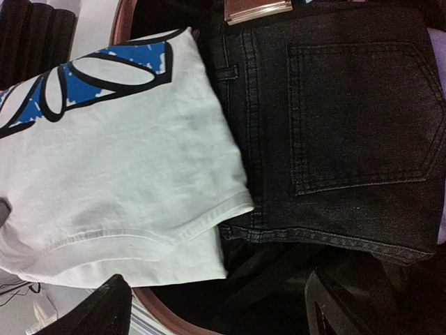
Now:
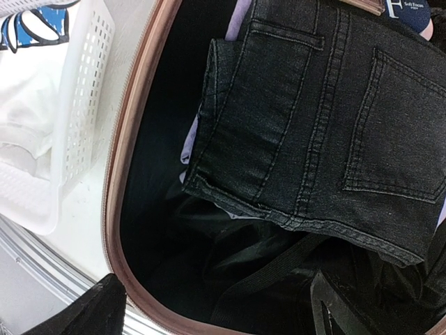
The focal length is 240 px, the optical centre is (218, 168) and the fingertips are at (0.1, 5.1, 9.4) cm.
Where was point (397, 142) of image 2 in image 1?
[349, 127]
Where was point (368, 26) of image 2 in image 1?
[272, 31]
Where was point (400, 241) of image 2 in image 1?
[383, 236]
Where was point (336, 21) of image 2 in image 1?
[241, 45]
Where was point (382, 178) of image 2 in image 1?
[340, 172]
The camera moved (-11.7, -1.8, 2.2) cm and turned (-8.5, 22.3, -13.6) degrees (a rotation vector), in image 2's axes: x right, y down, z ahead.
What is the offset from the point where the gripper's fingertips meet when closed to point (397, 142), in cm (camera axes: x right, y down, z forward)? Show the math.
Match in image 1: (349, 127)
Lens distortion: too large to triangulate
Depth ≈ 16.6 cm
Right of the camera ≈ 15.5 cm
Down from the camera ≈ -2.3 cm
From the fingertips = (right, down, depth) - fingertips = (15.5, -2.3, 16.6) - (0.1, 5.1, 9.4) = (15.4, -7.4, 7.2) cm
Between the fingers? no
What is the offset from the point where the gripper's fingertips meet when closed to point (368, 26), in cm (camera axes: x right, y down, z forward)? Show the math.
Match in image 1: (272, 31)
Lens distortion: too large to triangulate
Depth ≈ 14.9 cm
Right of the camera ≈ 12.6 cm
Down from the camera ≈ -11.8 cm
From the fingertips = (right, down, depth) - fingertips = (12.6, -11.8, 14.9) - (0.1, 5.1, 9.4) = (12.5, -16.9, 5.5) cm
Between the fingers? no
